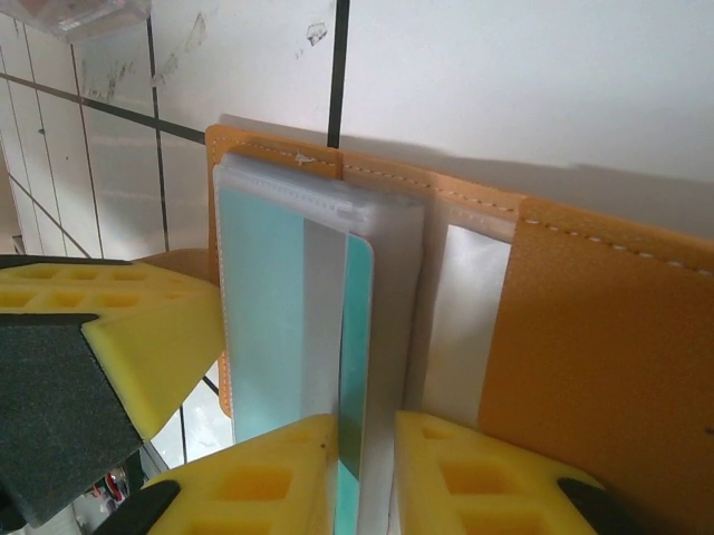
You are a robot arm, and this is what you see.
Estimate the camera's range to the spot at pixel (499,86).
7 centimetres
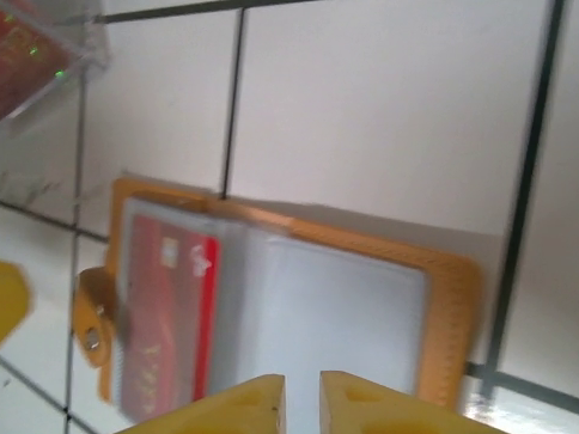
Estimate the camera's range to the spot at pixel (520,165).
11 centimetres
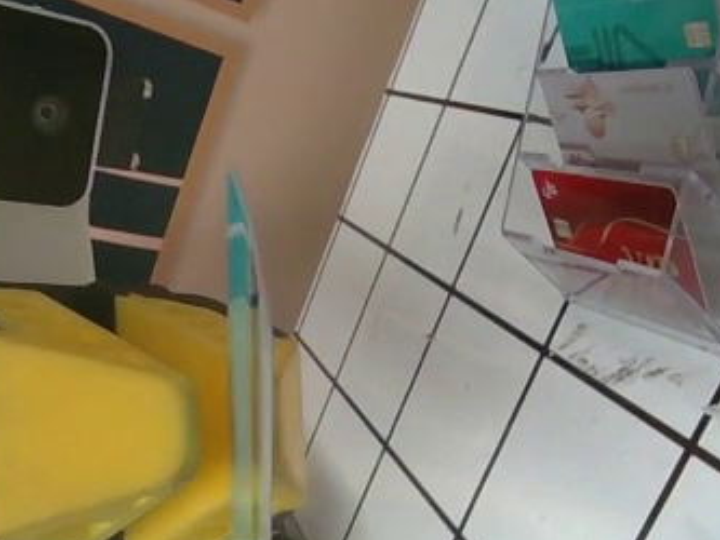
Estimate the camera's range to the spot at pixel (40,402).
11 centimetres
